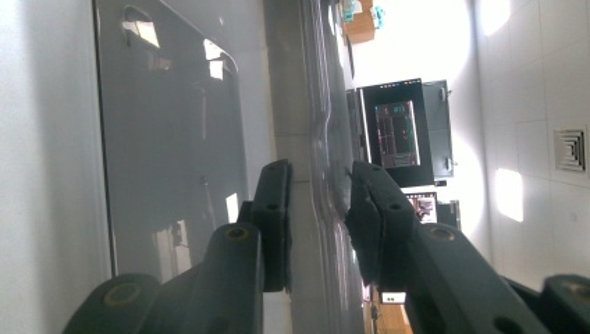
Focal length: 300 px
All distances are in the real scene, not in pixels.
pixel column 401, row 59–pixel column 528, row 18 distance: 1.25 meters.
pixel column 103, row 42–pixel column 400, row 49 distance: 3.97 meters.
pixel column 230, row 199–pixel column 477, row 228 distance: 4.09 meters.
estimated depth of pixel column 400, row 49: 3.61 meters.
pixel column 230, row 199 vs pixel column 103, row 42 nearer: Pixel column 103, row 42.
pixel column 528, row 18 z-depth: 2.63 meters.
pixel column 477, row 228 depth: 3.59 meters.
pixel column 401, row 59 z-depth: 3.62 meters.
